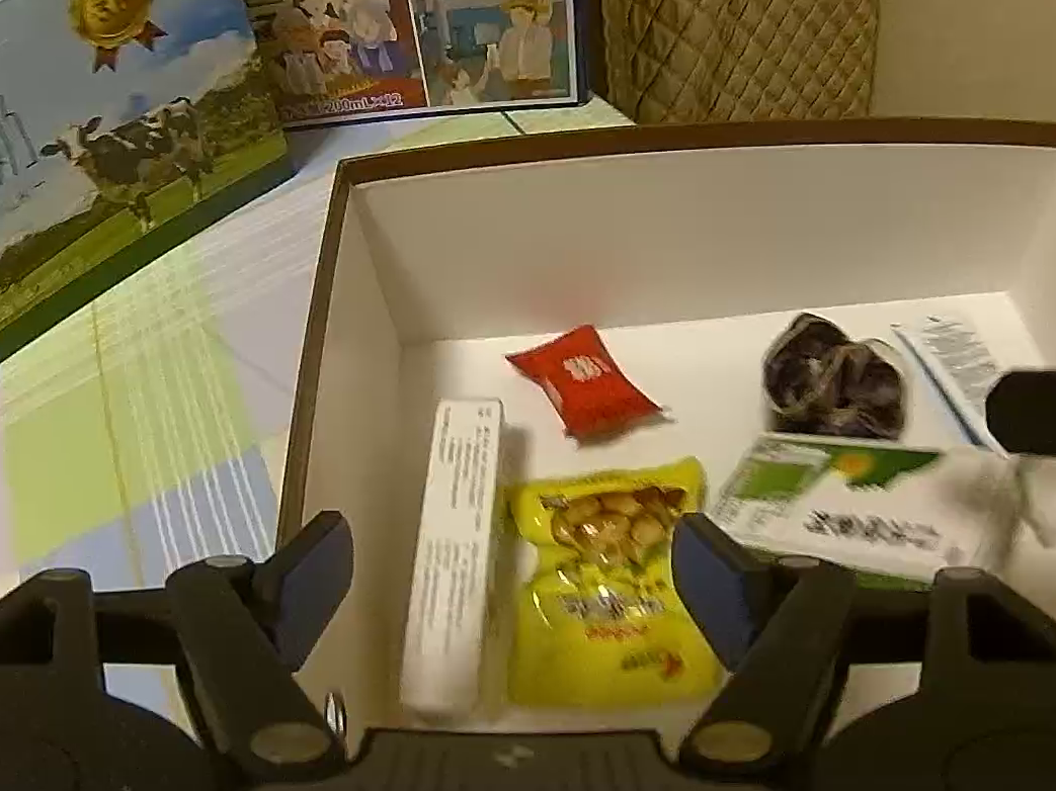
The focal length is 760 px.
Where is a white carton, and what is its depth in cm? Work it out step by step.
Pixel: (452, 578)
Opposite edges: (416, 553), (493, 561)
Size in pixels = √((493 − 416)² + (561 − 553)²) = 77 px
True size ≈ 2.7 cm
Depth = focal length × true size / size in pixels = 760 × 2.7 / 77 = 26.6 cm
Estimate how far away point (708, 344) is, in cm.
35.6
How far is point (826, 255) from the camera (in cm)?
33.2
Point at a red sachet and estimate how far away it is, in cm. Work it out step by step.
Pixel: (592, 396)
Opposite edges: (554, 407), (612, 360)
Size in pixels = √((612 − 554)² + (407 − 360)²) = 75 px
True size ≈ 3.3 cm
Depth = focal length × true size / size in pixels = 760 × 3.3 / 75 = 33.4 cm
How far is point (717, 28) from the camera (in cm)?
61.1
